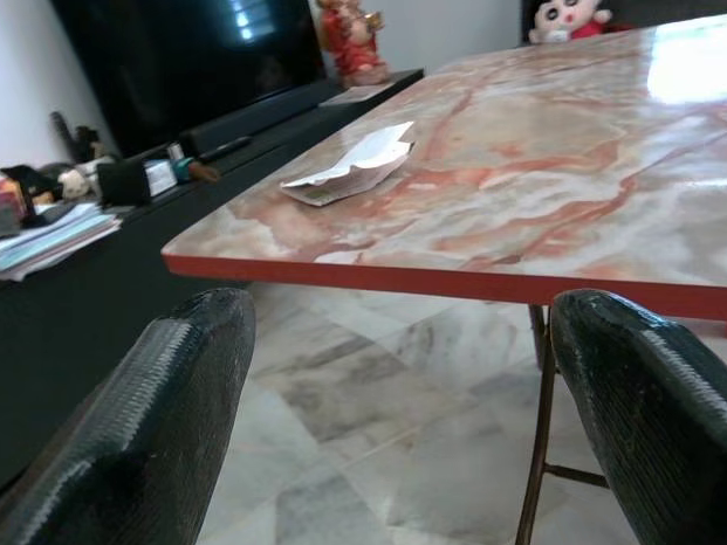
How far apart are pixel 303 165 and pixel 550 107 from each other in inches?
10.87

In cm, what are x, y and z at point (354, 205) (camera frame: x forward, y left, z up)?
(38.4, 0.8, 5.4)

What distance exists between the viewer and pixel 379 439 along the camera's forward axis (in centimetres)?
108.1

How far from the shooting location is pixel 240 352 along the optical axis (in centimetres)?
9.3

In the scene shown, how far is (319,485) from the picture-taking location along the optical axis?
1.008 m

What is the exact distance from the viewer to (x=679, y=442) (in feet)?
0.201

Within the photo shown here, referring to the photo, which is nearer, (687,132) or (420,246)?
(420,246)

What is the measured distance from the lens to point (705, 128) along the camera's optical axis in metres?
0.366

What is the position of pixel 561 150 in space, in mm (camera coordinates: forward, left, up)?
(390, -163, 101)

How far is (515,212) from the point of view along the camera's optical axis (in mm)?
309

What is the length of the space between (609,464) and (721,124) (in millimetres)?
399

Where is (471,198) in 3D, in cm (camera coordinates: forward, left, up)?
(34.4, -7.8, 5.4)

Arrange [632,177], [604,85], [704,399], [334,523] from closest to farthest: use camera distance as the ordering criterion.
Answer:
[704,399] → [632,177] → [604,85] → [334,523]

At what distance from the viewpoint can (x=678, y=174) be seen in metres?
0.306

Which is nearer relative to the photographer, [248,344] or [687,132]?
[248,344]

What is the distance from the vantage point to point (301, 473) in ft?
3.437

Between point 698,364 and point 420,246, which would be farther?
point 420,246

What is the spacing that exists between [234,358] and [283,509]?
1.013 meters

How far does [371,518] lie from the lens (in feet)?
3.005

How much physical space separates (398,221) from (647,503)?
0.279 metres

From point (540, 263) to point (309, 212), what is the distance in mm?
203

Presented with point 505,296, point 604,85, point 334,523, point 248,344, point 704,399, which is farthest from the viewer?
point 334,523

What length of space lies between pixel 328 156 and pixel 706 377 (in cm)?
49.9
